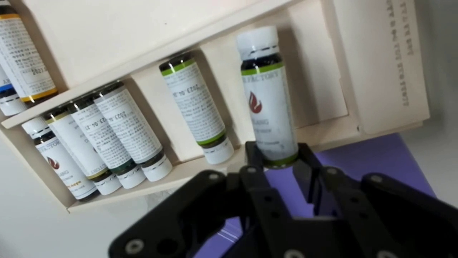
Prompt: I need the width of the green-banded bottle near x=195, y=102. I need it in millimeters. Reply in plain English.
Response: The real-world width of the green-banded bottle near x=195, y=102 is close to 23 mm.

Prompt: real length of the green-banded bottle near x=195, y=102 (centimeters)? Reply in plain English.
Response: At its longest, the green-banded bottle near x=195, y=102 measures roughly 7.8 cm.

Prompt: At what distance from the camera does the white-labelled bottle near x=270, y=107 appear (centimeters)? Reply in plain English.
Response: The z-distance from the camera to the white-labelled bottle near x=270, y=107 is 14.4 cm.

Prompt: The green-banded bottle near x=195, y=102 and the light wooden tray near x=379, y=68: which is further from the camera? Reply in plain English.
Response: Of the green-banded bottle near x=195, y=102 and the light wooden tray near x=379, y=68, the one with the larger depth is the green-banded bottle.

